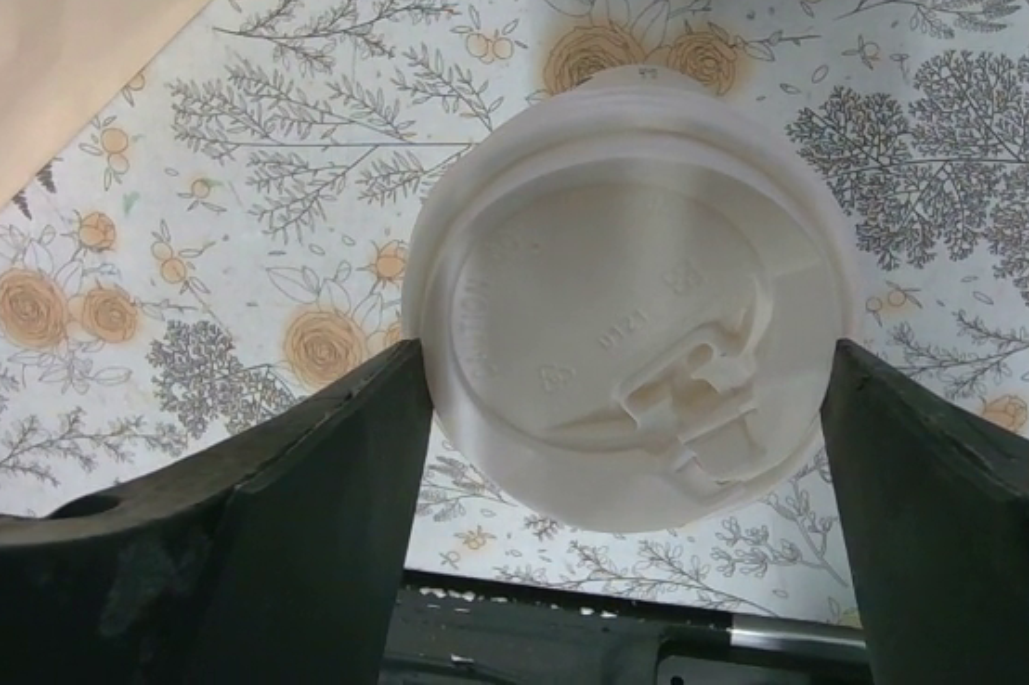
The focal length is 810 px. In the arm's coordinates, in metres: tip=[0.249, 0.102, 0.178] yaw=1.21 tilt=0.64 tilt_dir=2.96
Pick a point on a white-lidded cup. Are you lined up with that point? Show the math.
White-lidded cup: at (634, 296)
Spot straight below the gripper: (625, 347)
Error right in the image ≈ 0.003 m
Error up in the image ≈ 0.013 m
Image right, in the arm's axes = (cos(yaw), sin(yaw)) = (cos(1.21), sin(1.21)) = (0.353, 0.936)
Image up, in the arm's axes = (-sin(yaw), cos(yaw)) = (-0.936, 0.353)
Move = error right × image right + error up × image up = 0.003 × (0.353, 0.936) + 0.013 × (-0.936, 0.353) = (-0.011, 0.007) m
New position = tip + move = (0.249, 0.102) + (-0.011, 0.007) = (0.238, 0.109) m
Distance to move = √((-0.011)² + 0.007²) = 0.013 m
Lined up (within 0.02 m)? 0.013 < 0.02, so yes
